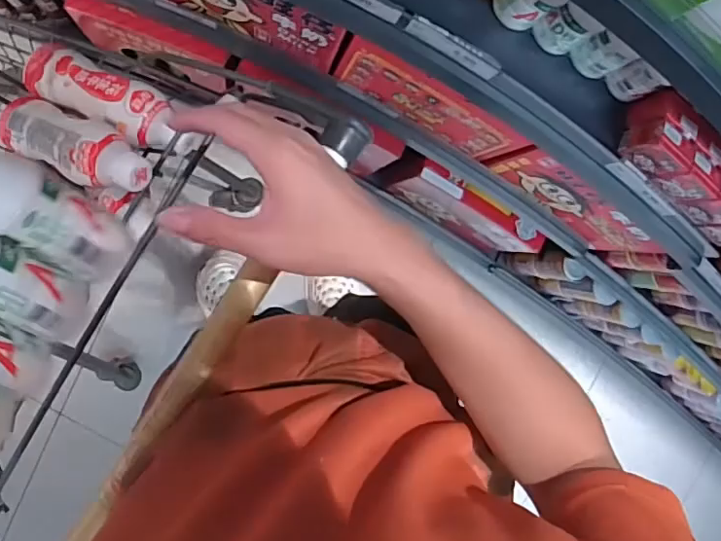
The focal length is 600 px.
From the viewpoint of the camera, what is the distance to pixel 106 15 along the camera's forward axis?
894 millimetres

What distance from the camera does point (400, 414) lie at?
421 millimetres

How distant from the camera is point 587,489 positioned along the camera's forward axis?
36.8 cm

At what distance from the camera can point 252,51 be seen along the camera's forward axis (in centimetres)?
89.2

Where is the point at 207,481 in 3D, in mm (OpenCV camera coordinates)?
(-90, 129, 342)

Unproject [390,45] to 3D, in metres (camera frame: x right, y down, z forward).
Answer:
(0.050, -0.258, 0.669)

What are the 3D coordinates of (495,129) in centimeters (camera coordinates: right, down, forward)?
(18.8, -18.5, 77.6)

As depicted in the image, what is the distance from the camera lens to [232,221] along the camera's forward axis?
329 millimetres

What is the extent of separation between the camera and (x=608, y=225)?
87.2 centimetres

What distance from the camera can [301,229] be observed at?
0.333 meters

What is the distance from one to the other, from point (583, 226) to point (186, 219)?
0.767 metres

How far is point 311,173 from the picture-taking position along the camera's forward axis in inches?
13.10

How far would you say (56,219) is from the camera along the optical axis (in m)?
0.328
